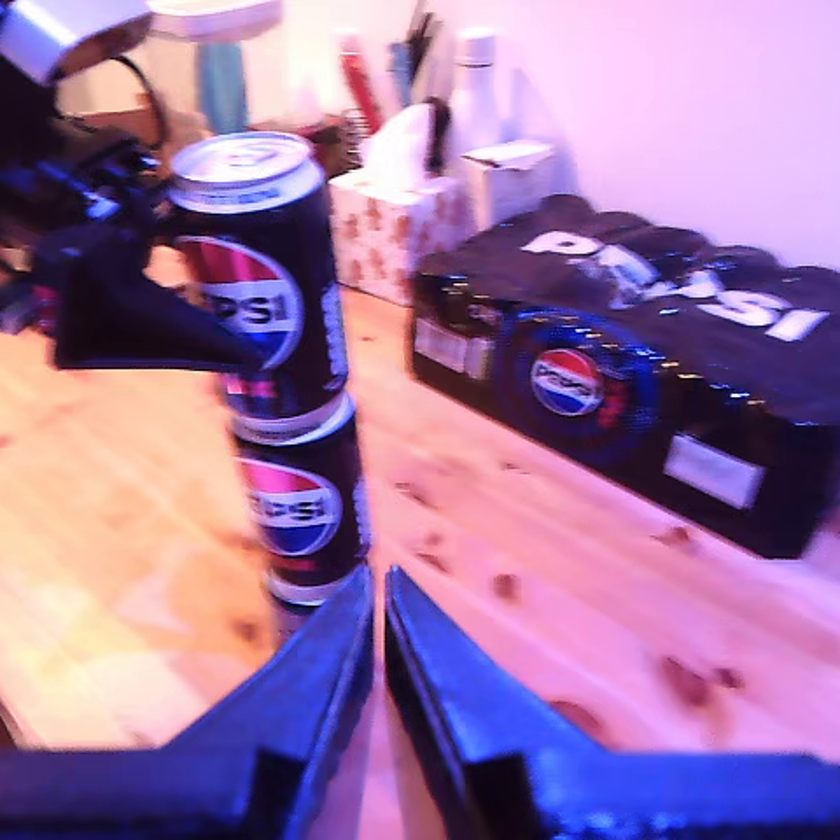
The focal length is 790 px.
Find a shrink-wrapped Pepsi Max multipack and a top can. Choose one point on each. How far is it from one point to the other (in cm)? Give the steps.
Shrink-wrapped Pepsi Max multipack: at (725, 380), depth ≈ 56.6 cm
Top can: at (254, 170), depth ≈ 29.9 cm
Difference in the image plane ≈ 30.5 cm
Depth difference = 56.6 - 29.9 = 26.7 cm
Total distance = √(difference in the image plane² + depth difference²) = √(30.5² + 26.7²) = 40.5 cm
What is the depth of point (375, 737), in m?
0.48
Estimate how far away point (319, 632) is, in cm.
10.4
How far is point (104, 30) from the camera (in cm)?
30.7
